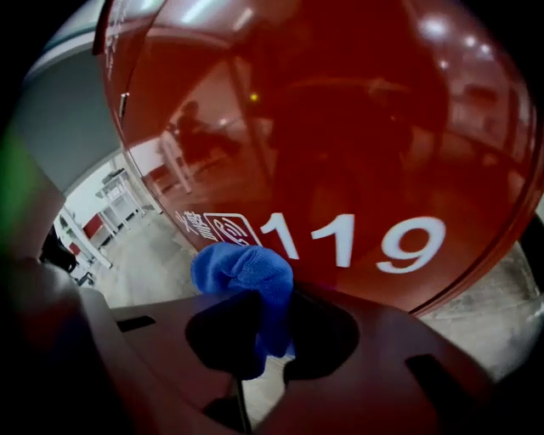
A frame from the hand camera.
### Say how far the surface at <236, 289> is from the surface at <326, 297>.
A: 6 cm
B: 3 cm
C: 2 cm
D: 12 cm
A: 6 cm

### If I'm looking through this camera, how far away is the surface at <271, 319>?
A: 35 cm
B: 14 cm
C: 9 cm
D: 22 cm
C: 9 cm

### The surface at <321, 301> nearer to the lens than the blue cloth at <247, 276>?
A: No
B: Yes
B: Yes

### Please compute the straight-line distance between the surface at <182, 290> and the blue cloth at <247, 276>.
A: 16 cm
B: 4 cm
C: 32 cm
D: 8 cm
C: 32 cm

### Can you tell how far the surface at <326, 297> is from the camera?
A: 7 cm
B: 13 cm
A: 7 cm

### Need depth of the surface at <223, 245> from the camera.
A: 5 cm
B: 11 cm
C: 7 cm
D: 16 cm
B: 11 cm

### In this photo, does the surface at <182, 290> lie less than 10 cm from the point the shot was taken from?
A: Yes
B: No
B: No

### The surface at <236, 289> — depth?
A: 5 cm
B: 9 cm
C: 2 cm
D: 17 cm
B: 9 cm

